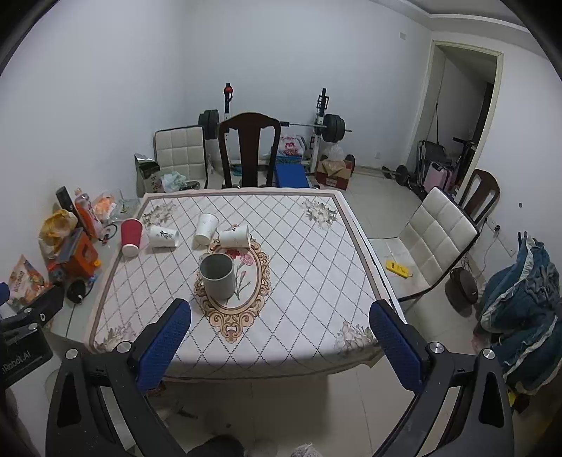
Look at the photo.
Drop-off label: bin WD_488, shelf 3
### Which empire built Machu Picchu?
The Inca Empire built Machu Picchu in the 15th century.

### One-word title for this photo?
Cups

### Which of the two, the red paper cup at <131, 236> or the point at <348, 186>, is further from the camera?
The point at <348, 186> is further away.

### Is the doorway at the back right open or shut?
The doorway is open.

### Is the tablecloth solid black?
No, it's mostly white with brown patterns.

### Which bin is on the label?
Bin WD_488

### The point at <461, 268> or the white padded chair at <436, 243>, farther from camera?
The point at <461, 268> is more distant.

